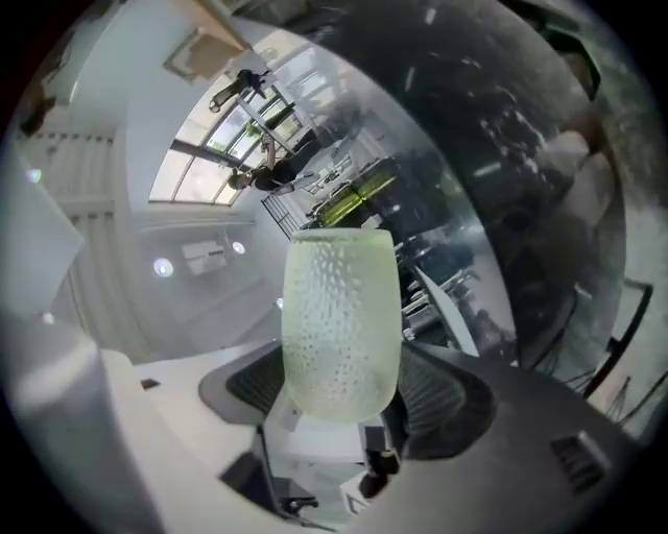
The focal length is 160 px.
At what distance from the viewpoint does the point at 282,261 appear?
406.7cm

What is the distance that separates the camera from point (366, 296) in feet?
0.26

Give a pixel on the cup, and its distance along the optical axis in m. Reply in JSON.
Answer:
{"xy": [341, 324], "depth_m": 0.078}

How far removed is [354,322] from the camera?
0.254ft

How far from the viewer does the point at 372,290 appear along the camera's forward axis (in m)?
0.08

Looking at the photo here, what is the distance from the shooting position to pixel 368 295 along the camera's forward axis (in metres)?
0.08
